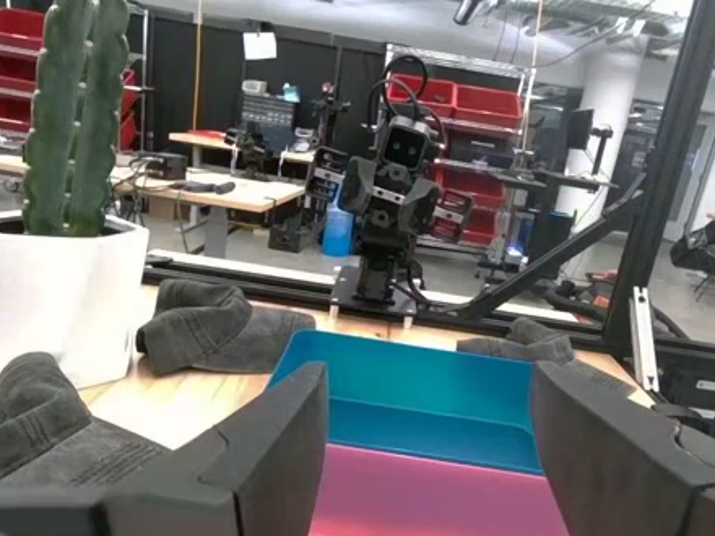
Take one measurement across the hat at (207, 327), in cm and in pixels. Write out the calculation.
Real span ≈ 19.9 cm
Endpoints: (142, 327), (314, 327)
Span in the image = 314 − 142 = 172 px
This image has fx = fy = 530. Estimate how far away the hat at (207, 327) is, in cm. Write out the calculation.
Distance = focal length × real span / span in the image = 530 × 19.9 / 172 = 61.3 cm
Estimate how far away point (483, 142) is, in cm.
396.1
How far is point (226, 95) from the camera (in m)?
4.012
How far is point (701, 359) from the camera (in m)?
0.787
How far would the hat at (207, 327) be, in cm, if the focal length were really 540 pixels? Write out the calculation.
Distance = focal length × real span / span in the image = 540 × 19.9 / 172 = 62.5 cm
